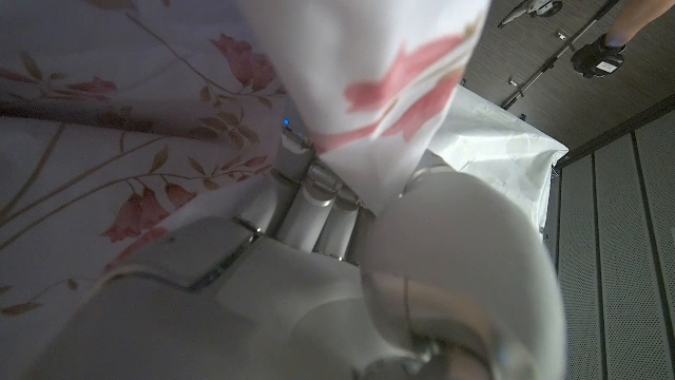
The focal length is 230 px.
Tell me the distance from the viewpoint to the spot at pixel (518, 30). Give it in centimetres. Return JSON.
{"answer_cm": 135.8}

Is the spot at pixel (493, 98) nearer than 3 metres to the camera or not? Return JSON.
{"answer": true}

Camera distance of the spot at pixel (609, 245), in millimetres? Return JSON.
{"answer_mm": 1156}

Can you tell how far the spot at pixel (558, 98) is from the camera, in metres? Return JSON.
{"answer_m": 1.482}

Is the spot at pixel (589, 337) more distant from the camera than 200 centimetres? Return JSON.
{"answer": false}

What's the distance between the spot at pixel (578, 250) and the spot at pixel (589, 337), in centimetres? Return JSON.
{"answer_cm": 42.0}

